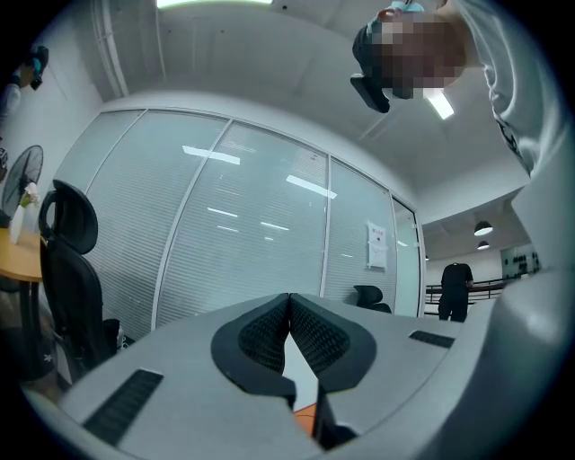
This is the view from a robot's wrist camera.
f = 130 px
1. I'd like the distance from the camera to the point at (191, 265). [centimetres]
78.1 cm.
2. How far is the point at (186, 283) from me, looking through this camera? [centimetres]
73.9 cm.
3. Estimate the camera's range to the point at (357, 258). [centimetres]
127.9 cm.
